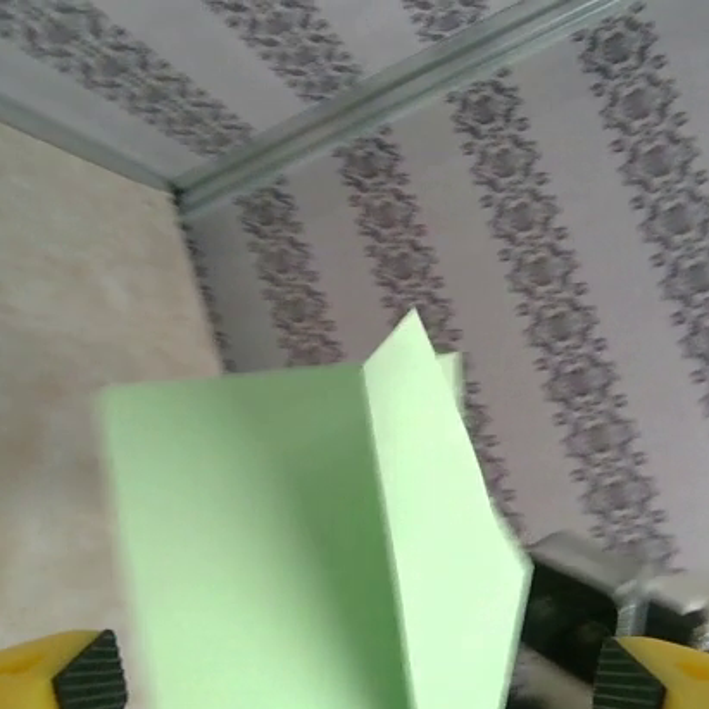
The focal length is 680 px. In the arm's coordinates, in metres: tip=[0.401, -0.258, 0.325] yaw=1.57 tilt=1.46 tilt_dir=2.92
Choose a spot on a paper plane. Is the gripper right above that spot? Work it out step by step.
Paper plane: at (316, 589)
Spot straight below the gripper: left of the picture
Gap right in the picture ≈ 0.021 m
Gap up in the picture ≈ 0.032 m
Picture right, in the arm's axes = (cos(yaw), sin(yaw)) = (cos(1.57), sin(1.57)) = (0.001, 1.000)
Picture up, in the arm's axes = (-sin(yaw), cos(yaw)) = (-1.000, 0.001)
Move = gap right * picture right + gap up * picture up = 0.021 * (0.001, 1.000) + 0.032 * (-1.000, 0.001) = (-0.032, 0.021) m
New position = tip + move = (0.401, -0.258) + (-0.032, 0.021) = (0.369, -0.237) m
Length of the move = sqrt((-0.032)^2 + 0.021^2) = 0.038 m
Lined up (within 0.02 m)? 0.038 >= 0.02, so no
